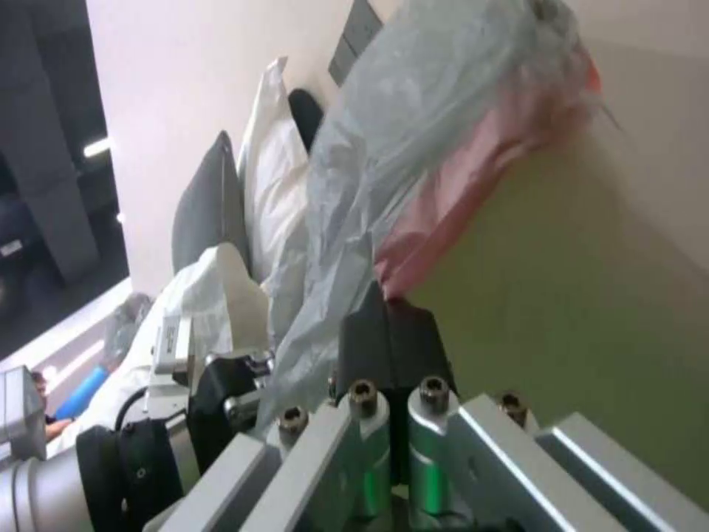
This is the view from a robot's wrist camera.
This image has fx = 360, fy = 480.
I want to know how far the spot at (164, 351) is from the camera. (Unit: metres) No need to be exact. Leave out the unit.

0.27

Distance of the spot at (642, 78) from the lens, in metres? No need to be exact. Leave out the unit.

0.51

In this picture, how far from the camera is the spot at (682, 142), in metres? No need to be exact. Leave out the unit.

0.50

